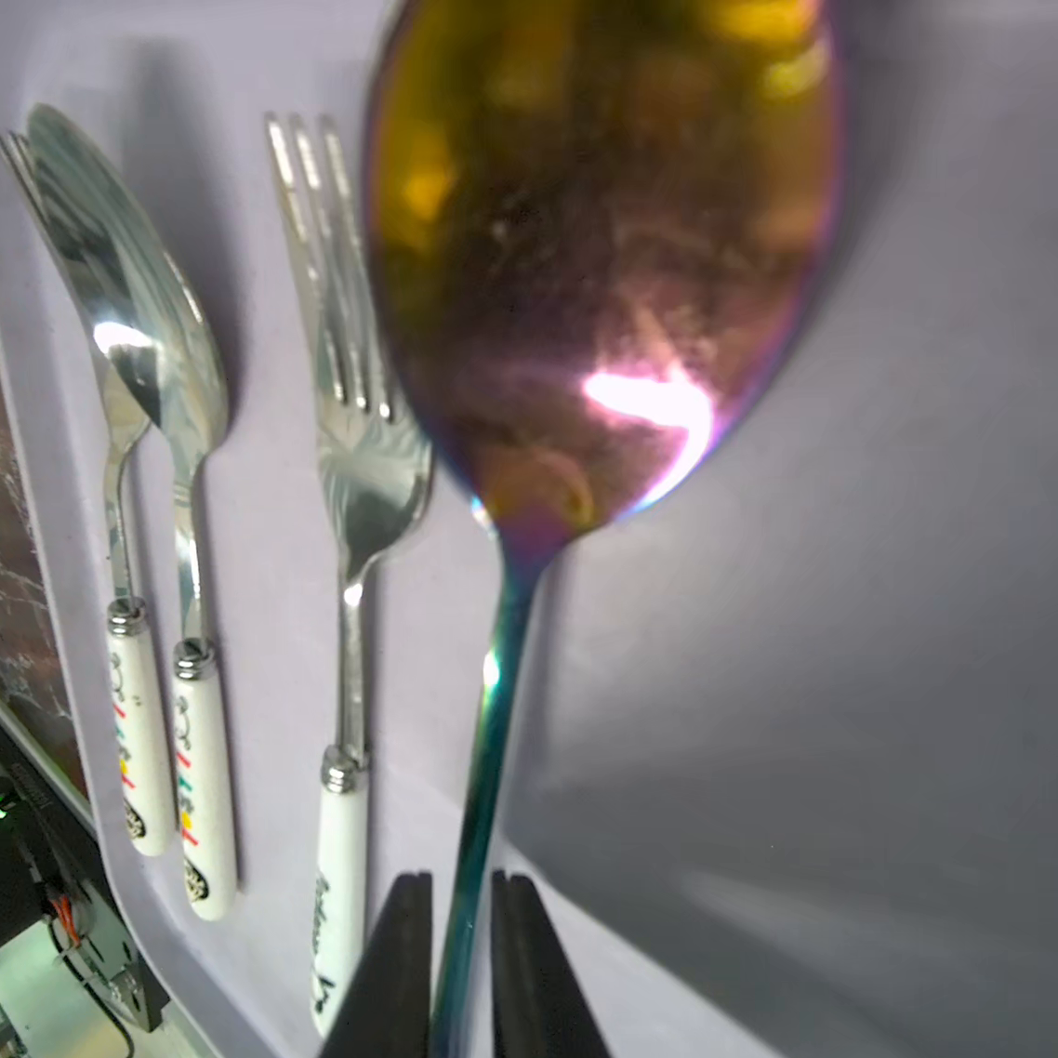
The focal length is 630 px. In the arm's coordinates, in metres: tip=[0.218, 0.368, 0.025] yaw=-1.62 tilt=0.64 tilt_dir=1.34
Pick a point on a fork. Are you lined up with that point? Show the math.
Fork: pixel (365, 463)
Going straight down, the gripper lands at: (481, 883)
Error right in the picture ≈ -0.024 m
Error up in the picture ≈ 0.059 m
Picture right, in the arm's axes = (cos(yaw), sin(yaw)) = (cos(-1.62), sin(-1.62)) = (-0.049, -0.999)
Picture up, in the arm's axes = (-sin(yaw), cos(yaw)) = (0.999, -0.049)
Move = error right × picture right + error up × picture up = -0.024 × (-0.049, -0.999) + 0.059 × (0.999, -0.049) = (0.060, 0.021) m
Goal = tip + move = (0.218, 0.368) + (0.060, 0.021) = (0.278, 0.389) m
Length of the move = √(0.060² + 0.021²) = 0.064 m
Lined up (within 0.02 m)? 0.064 ≥ 0.02, so no
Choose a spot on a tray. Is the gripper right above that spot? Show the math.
Tray: pixel (1028, 675)
Going straight down, the gripper lands at: (481, 883)
Error right in the picture ≈ 0.054 m
Error up in the picture ≈ 0.052 m
Picture right, in the arm's axes = (cos(yaw), sin(yaw)) = (cos(-1.62), sin(-1.62)) = (-0.049, -0.999)
Picture up, in the arm's axes = (-sin(yaw), cos(yaw)) = (0.999, -0.049)
Move = error right × picture right + error up × picture up = 0.054 × (-0.049, -0.999) + 0.052 × (0.999, -0.049) = (0.049, -0.056) m
Goal = tip + move = (0.218, 0.368) + (0.049, -0.056) = (0.267, 0.312) m
Length of the move = √(0.049² + (-0.056)²) = 0.074 m
Lined up (within 0.02 m)? 0.074 ≥ 0.02, so no
